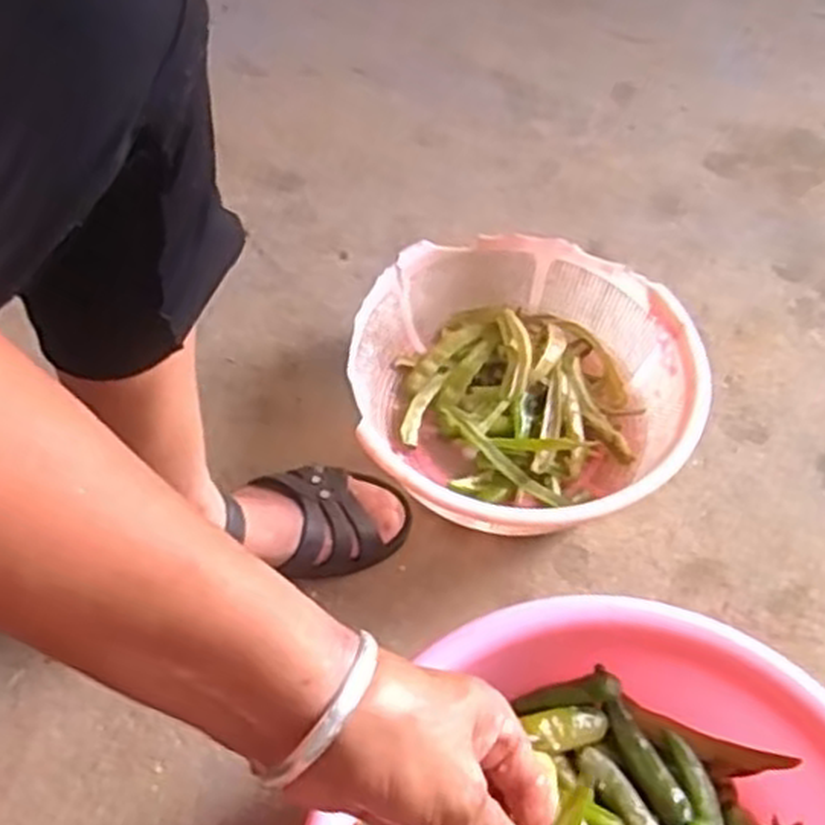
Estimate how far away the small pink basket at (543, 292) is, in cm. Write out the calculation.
Edges: (347, 384), (712, 384)
Physical size ~ 30.7 cm
Apparent size = 712 - 347 = 365 px
Focal length ~ 920 px
Depth = focal length * physical size / apparent size = 920 * 30.7 / 365 = 77.4 cm
